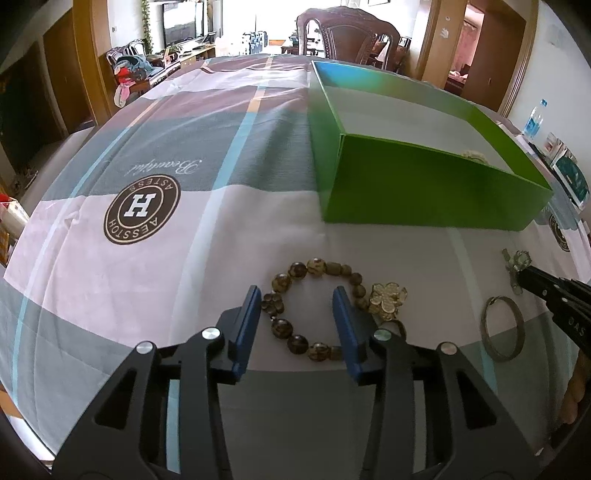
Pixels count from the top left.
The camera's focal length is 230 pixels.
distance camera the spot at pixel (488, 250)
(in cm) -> Along the camera's viewing axis, the spot at pixel (488, 250) is 16.2cm out.
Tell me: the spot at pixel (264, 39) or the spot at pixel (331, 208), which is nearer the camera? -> Of the spot at pixel (264, 39) and the spot at pixel (331, 208), the lower depth value goes to the spot at pixel (331, 208).
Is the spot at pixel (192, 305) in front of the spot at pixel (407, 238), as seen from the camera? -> Yes
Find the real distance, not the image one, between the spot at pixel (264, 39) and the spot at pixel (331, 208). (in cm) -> The distance separating the spot at pixel (264, 39) and the spot at pixel (331, 208) is roughly 538.7cm.
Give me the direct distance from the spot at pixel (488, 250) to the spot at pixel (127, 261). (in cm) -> From the spot at pixel (488, 250) to the spot at pixel (127, 261) it is 31.3cm.
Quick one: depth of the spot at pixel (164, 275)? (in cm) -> The spot at pixel (164, 275) is at a depth of 13.2cm.
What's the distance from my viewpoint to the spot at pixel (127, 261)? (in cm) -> The spot at pixel (127, 261) sits 13.5cm from the camera.
